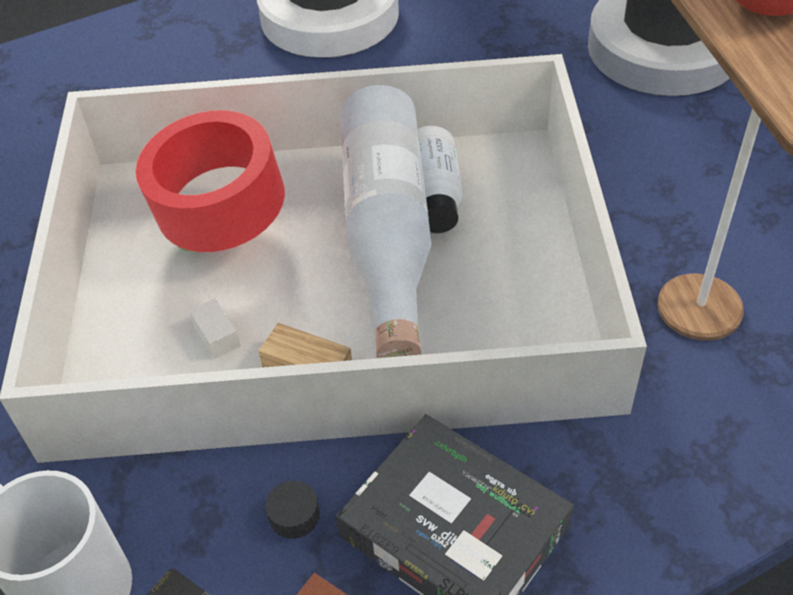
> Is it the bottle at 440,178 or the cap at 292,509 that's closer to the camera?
the cap
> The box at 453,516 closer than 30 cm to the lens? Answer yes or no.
no
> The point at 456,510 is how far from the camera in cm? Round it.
61 cm
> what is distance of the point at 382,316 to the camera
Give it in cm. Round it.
67 cm
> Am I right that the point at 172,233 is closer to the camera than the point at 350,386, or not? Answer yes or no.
no
